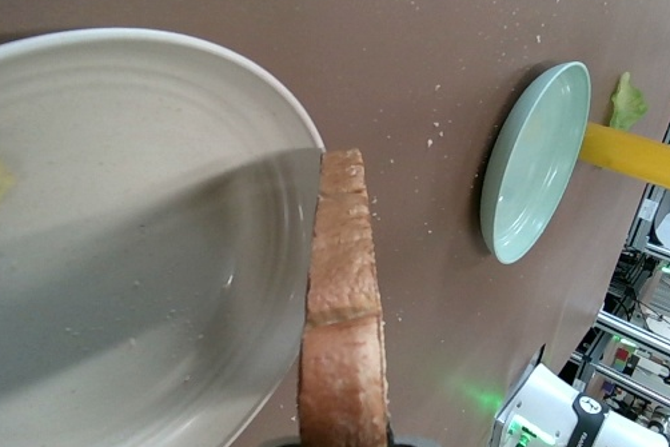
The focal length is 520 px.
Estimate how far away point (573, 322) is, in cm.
123.0
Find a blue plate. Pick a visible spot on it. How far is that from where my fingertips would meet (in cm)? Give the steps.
Where the fingertips would meet: pixel (352, 416), depth ≈ 16.4 cm
Blue plate: pixel (535, 151), depth ≈ 52.6 cm
Forward = object depth − fingertip depth = 52.6 − 16.4 = 36.2 cm
Right of the fingertips ≈ 16.4 cm
Down from the fingertips ≈ -13.3 cm
Straight-line distance = √(forward² + right² + down²) = √(36.2² + 16.4² + (-13.3)²) = 41.9 cm
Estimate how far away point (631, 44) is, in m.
0.72
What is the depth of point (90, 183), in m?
0.17
